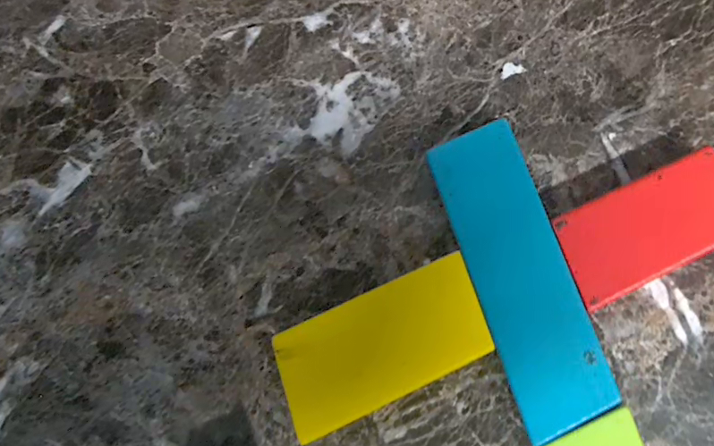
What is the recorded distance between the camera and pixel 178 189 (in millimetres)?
231

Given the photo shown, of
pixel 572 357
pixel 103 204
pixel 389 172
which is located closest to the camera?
pixel 572 357

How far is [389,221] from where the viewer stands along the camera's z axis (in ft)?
0.70

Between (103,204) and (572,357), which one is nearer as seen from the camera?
(572,357)

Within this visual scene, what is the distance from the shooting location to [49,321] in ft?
0.77

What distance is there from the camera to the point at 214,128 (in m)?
0.23

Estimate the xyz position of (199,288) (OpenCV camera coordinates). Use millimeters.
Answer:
(-47, 17, 224)

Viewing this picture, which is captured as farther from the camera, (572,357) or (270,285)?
(270,285)

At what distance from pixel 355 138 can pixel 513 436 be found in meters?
0.10

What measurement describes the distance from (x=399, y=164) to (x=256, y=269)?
5.5cm

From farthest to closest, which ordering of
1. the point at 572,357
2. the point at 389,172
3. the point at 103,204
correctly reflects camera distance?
1. the point at 103,204
2. the point at 389,172
3. the point at 572,357

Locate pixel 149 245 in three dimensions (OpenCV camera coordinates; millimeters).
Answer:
(-63, 4, 230)

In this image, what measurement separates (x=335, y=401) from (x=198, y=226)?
0.242 ft

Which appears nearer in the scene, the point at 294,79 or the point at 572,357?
the point at 572,357

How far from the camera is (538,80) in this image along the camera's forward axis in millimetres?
207

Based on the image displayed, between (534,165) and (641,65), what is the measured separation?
2.13 inches

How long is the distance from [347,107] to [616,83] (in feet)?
0.32

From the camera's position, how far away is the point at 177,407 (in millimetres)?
220

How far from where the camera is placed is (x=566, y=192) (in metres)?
0.20

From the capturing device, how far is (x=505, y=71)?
211mm

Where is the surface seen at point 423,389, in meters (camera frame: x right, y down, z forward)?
(0.023, 0.048, 0.203)

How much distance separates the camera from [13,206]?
0.795 ft

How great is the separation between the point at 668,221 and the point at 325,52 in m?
0.13
